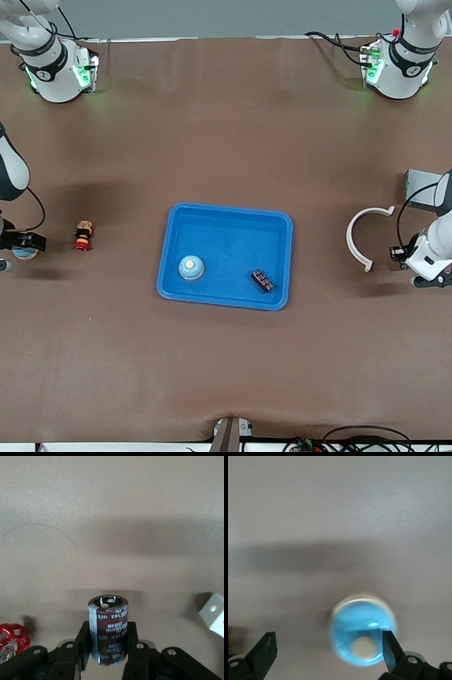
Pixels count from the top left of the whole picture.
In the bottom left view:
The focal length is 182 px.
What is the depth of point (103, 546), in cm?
15.7
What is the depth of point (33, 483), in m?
0.145
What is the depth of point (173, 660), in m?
0.102
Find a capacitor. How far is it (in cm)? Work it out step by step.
Pixel: (108, 629)
Opposite edges: (108, 595), (108, 665)
Apparent size = 665 − 595 = 70 px
Real size ≈ 5.3 cm
Depth = focal length × real size / apparent size = 182 × 5.3 / 70 = 13.8 cm
